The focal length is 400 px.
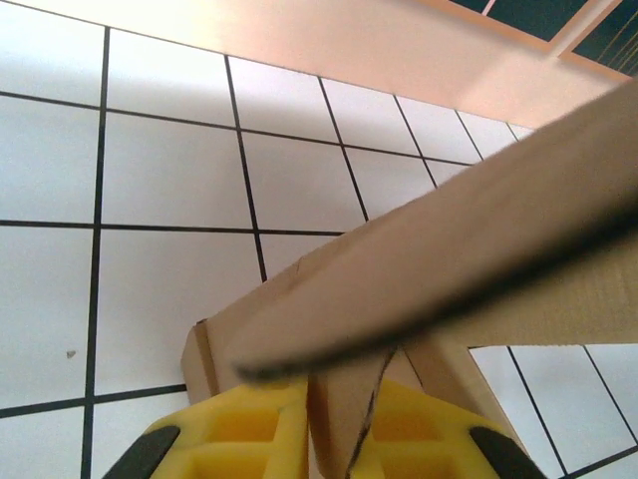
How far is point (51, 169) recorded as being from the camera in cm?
24.2

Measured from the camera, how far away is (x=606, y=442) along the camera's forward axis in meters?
0.312

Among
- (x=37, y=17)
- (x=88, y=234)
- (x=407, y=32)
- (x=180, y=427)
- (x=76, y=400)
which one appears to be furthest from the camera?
(x=407, y=32)

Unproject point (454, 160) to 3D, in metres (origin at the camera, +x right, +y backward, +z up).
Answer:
(0.154, -0.442, 0.092)

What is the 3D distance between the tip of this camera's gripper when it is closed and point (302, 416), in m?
0.026

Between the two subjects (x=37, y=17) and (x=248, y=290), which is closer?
(x=248, y=290)

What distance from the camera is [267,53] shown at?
1.250 feet

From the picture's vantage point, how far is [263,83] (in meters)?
0.373

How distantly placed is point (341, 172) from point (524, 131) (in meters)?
0.366

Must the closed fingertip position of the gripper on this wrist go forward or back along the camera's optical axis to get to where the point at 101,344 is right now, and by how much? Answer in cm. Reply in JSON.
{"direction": "forward", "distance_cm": 10.9}

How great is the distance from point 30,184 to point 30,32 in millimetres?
141

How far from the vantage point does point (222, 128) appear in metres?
0.321

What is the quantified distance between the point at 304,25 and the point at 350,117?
9.5 centimetres

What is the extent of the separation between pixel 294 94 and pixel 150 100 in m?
0.138

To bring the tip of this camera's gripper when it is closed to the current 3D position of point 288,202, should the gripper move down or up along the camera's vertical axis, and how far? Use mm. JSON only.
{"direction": "up", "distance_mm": 65}

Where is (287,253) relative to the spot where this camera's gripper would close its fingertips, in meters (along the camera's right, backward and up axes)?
(-0.022, -0.188, 0.026)

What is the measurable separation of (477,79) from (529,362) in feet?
1.085

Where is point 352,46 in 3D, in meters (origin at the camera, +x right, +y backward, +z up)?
(0.036, -0.396, 0.197)

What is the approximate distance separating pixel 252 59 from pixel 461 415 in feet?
1.273

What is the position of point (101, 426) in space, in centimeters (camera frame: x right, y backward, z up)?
(-10.2, -18.5, -8.7)

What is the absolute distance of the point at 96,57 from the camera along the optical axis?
0.304m

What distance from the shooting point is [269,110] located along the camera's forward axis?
356mm

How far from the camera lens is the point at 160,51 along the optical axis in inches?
13.28

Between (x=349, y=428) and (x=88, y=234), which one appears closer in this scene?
(x=349, y=428)

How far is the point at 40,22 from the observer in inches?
11.78

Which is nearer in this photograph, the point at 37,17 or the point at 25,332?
the point at 25,332

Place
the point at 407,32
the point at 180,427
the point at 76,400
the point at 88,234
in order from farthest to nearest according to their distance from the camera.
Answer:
the point at 407,32
the point at 88,234
the point at 76,400
the point at 180,427
